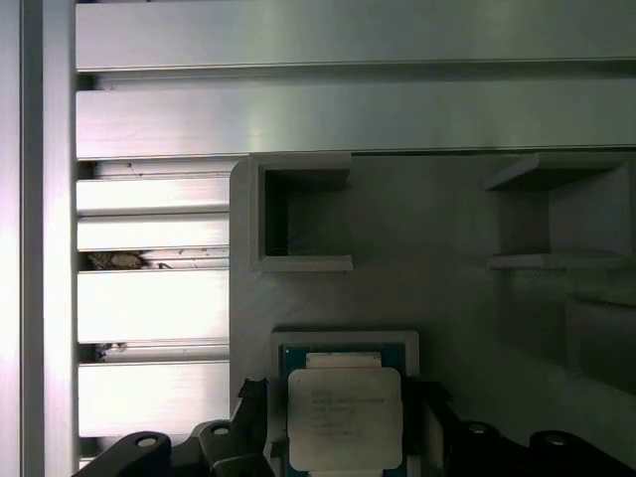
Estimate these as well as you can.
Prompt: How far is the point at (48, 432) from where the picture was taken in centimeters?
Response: Roughly 16.7 cm from the viewpoint.

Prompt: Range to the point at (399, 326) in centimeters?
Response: It's 16.3 cm away.

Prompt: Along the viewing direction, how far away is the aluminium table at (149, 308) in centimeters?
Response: I'd say 16.9 cm.

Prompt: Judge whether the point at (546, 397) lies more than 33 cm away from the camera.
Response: Nope.

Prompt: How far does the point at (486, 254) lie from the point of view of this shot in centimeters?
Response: I'd estimate 16.4 cm.

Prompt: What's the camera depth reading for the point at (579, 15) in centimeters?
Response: Its depth is about 17.5 cm.

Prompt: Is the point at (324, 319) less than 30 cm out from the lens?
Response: Yep.

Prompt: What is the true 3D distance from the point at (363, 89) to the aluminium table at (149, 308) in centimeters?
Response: Estimated: 13.3 cm.

